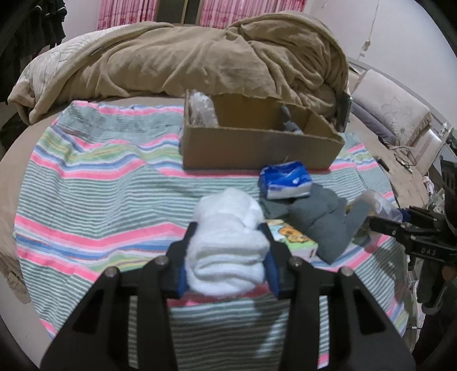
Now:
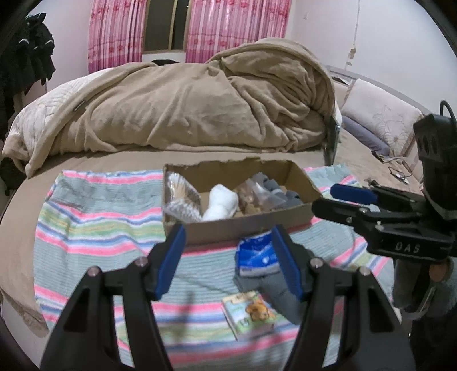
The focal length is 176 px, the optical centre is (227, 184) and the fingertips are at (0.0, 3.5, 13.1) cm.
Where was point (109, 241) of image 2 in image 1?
[114, 163]
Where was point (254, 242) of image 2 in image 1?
[280, 168]
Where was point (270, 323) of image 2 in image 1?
[309, 248]
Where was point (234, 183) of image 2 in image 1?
[255, 122]
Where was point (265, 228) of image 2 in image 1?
[289, 158]
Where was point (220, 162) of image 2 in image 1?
[243, 96]
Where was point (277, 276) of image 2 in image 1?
[308, 201]
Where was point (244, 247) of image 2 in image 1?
[269, 171]
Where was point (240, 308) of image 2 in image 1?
[273, 230]
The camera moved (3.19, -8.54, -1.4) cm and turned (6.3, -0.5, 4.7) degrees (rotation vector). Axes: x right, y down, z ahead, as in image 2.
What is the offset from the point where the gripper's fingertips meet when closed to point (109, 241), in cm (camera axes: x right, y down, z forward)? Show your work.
Same point in image 1: (114, 163)
Lens distortion: too large to triangulate
Depth ≈ 22.9 cm
Right of the camera ≈ -19.2 cm
Down from the camera ≈ 9.2 cm
Offset = (right, down, depth) - fingertips = (-19.2, 9.2, 22.9) - (0.0, 3.5, 13.1) = (-19.2, 5.7, 9.8) cm
Is that point where the fingertips would close? no
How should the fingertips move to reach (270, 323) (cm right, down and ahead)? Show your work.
Same point in image 1: (309, 248)
Lens distortion: too large to triangulate
Depth ≈ 14.0 cm
Right of the camera ≈ 4.6 cm
Down from the camera ≈ 14.9 cm
Offset = (right, down, depth) - fingertips = (4.6, 14.9, 14.0) - (0.0, 3.5, 13.1) = (4.6, 11.4, 0.9) cm
Is that point where the fingertips would close? no
